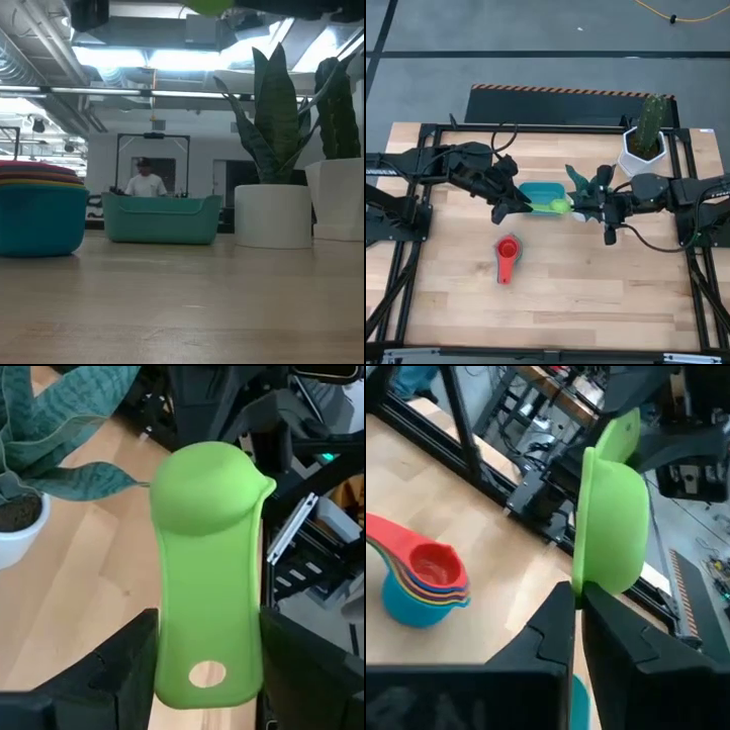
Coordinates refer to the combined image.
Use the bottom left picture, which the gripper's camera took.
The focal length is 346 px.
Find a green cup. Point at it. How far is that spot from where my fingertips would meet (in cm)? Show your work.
Where the fingertips would meet: at (206, 621), depth ≈ 11.0 cm
Green cup: at (205, 573), depth ≈ 11.3 cm
Forward = object depth - fingertip depth = 11.3 - 11.0 = 0.3 cm
Right of the fingertips ≈ 0.0 cm
Down from the fingertips ≈ -1.5 cm
Total distance = √(forward² + right² + down²) = √(0.3² + 0.0² + (-1.5)²) = 1.5 cm
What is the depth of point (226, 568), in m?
0.112
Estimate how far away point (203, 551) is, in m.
0.114
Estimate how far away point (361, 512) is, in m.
1.445
